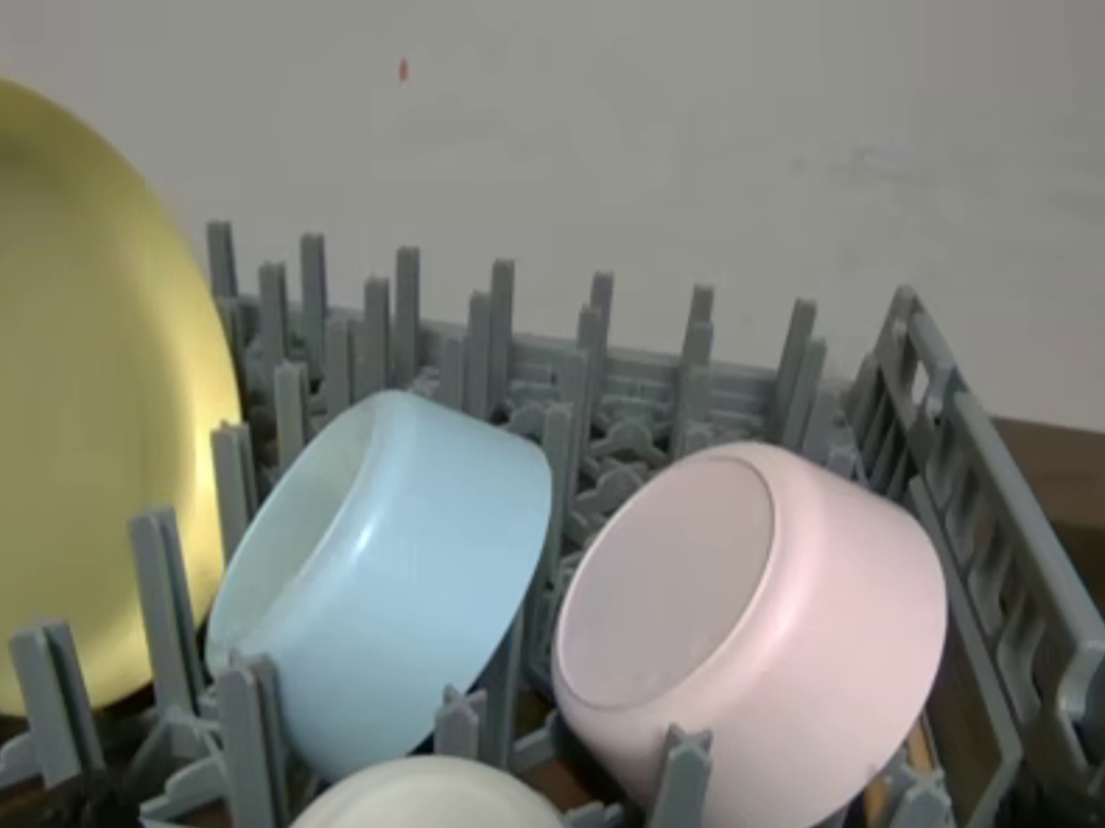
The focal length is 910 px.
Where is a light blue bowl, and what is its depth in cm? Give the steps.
Pixel: (387, 558)
Edges: (285, 724), (477, 422)
Apparent size = sqrt((477 - 285)^2 + (724 - 422)^2) = 358 px
Real size ≈ 9.6 cm
Distance = focal length * real size / apparent size = 910 * 9.6 / 358 = 24.4 cm
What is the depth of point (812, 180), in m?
0.534
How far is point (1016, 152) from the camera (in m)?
0.511
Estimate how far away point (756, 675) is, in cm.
21.2
